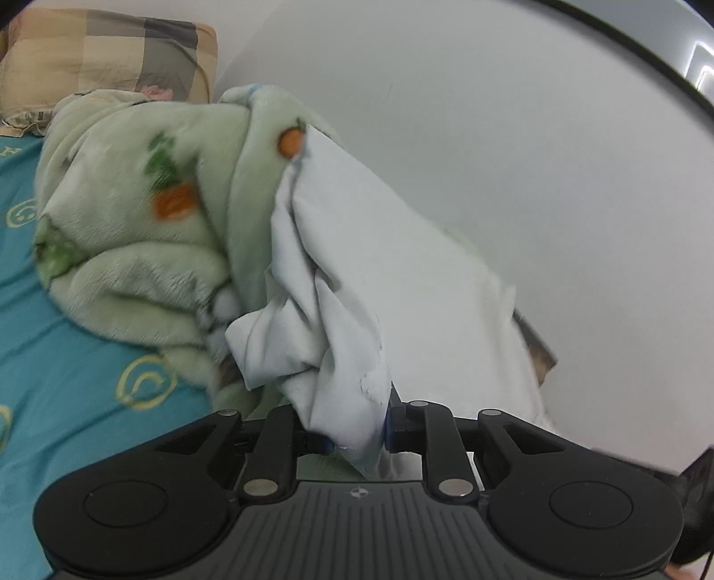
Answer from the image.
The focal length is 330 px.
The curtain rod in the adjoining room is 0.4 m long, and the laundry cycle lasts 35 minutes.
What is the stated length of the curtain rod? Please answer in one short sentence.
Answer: The curtain rod is 0.4 m long.
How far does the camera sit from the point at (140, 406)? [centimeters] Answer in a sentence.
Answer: The point at (140, 406) sits 23.8 cm from the camera.
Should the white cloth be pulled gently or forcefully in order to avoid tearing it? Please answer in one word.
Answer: Gently
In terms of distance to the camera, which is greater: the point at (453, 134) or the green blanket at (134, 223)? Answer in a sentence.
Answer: Of the point at (453, 134) and the green blanket at (134, 223), the one sitting further away is the point at (453, 134).
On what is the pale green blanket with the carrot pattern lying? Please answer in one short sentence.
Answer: The pale green blanket is lying on a blue sheet with yellow smiley faces.
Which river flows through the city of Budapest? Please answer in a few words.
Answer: The Danube River
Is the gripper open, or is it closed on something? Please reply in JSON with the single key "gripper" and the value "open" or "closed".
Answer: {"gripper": "closed"}
